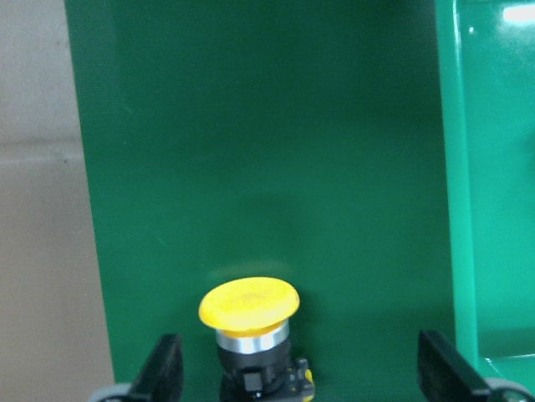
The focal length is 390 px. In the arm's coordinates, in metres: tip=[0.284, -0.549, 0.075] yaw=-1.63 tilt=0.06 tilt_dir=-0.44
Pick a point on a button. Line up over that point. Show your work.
Button: at (249, 304)
Going straight down, the gripper lands at: (297, 340)
Error right in the picture: about -0.020 m
Error up in the picture: about 0.021 m
Picture right, in the arm's axes = (cos(yaw), sin(yaw)) = (cos(-1.63), sin(-1.63)) = (-0.059, -0.998)
Picture up, in the arm's axes = (-sin(yaw), cos(yaw)) = (0.998, -0.059)
Move = error right * picture right + error up * picture up = -0.020 * (-0.059, -0.998) + 0.021 * (0.998, -0.059) = (0.022, 0.019) m
Goal = tip + move = (0.284, -0.549) + (0.022, 0.019) = (0.306, -0.530) m
Length of the move = sqrt(0.022^2 + 0.019^2) = 0.029 m
Lined up already (within 0.02 m)? 0.029 >= 0.02, so no
